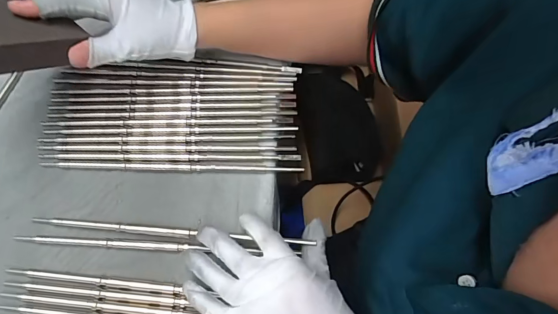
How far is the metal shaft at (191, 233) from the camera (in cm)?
32.5
